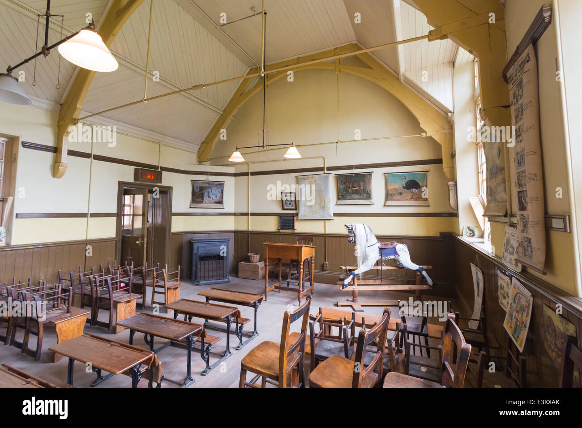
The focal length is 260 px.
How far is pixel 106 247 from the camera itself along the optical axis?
5.97 meters

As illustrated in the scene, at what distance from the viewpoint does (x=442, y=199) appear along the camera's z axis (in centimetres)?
580

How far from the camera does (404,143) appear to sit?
6.17 m

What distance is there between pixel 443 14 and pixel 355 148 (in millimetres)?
4116

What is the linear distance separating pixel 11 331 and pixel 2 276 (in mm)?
1539

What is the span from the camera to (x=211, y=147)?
821 cm

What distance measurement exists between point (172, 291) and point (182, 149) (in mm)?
4480

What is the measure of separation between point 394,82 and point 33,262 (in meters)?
8.11

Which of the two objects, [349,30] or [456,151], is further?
[349,30]

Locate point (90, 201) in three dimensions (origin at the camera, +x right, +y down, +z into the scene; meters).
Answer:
(-4.38, -0.27, 5.68)

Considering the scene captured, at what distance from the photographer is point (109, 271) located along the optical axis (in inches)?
222

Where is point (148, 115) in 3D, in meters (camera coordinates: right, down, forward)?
(-3.58, -2.47, 6.54)

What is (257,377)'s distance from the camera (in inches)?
99.1

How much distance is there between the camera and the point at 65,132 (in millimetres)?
5090

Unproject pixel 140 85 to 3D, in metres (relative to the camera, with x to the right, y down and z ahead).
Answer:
(-3.38, -2.90, 5.86)

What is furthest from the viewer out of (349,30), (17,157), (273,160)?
(273,160)

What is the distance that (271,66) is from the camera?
7.36 m

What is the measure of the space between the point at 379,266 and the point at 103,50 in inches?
245

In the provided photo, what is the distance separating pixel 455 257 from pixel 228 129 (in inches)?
284

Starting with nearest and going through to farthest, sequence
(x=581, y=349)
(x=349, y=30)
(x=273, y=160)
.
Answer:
(x=581, y=349)
(x=349, y=30)
(x=273, y=160)

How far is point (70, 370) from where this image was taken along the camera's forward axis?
8.50 ft

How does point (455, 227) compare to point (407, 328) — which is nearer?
point (407, 328)

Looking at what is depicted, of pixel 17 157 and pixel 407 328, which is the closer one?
pixel 407 328
